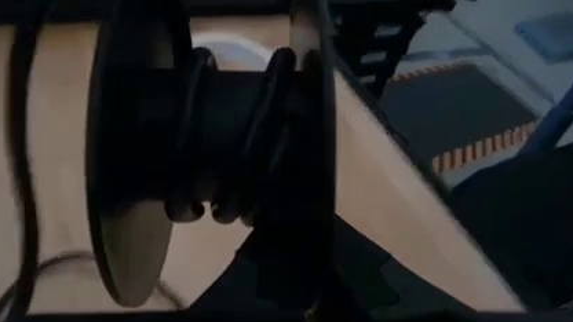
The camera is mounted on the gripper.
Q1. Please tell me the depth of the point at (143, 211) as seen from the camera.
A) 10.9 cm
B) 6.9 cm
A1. A

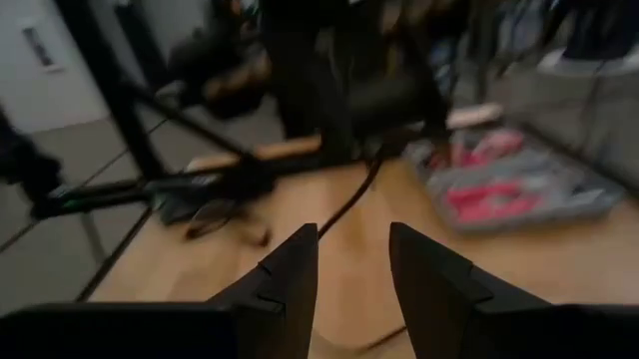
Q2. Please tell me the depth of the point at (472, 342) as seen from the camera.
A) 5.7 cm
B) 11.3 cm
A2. A

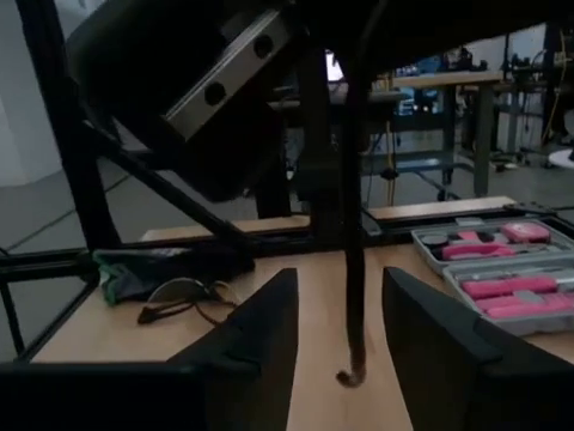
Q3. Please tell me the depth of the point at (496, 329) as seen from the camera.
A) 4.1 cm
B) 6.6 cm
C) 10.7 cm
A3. B

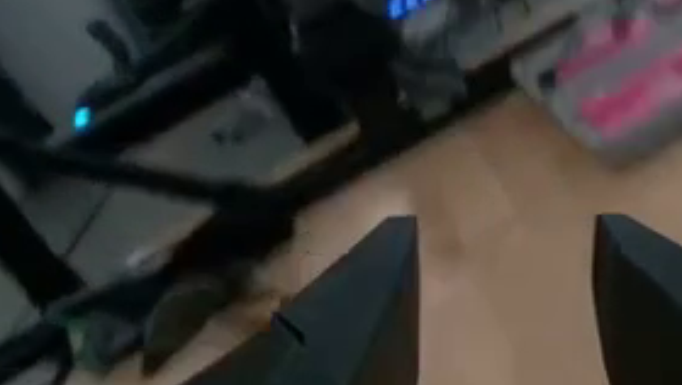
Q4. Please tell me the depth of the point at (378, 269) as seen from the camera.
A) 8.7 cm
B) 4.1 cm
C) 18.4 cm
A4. A

